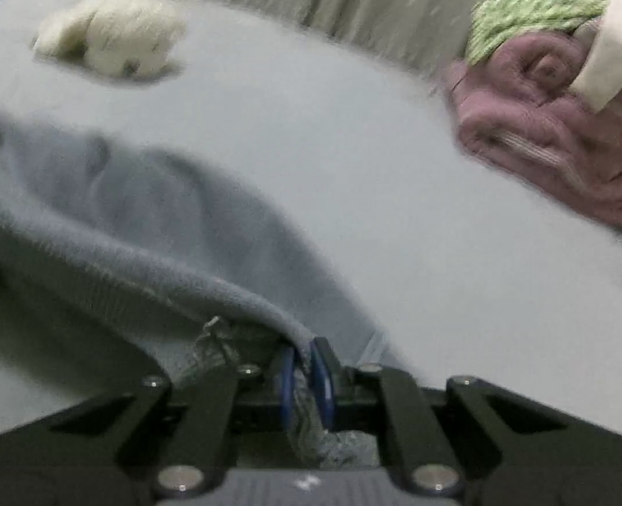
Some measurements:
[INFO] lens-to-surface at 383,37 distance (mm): 2178
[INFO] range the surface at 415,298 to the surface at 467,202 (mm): 281
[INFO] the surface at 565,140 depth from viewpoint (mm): 737
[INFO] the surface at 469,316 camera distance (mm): 346
